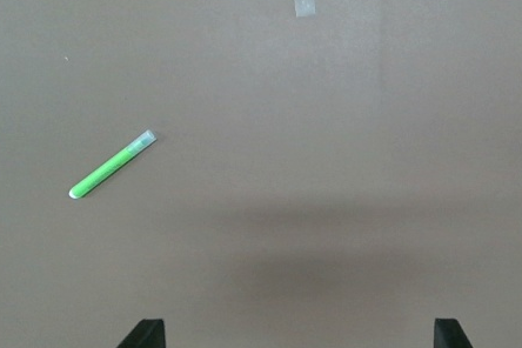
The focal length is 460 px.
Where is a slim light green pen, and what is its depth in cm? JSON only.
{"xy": [112, 165], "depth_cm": 57.0}
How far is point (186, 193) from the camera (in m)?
0.58
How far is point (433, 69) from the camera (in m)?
0.56
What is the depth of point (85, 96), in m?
0.56
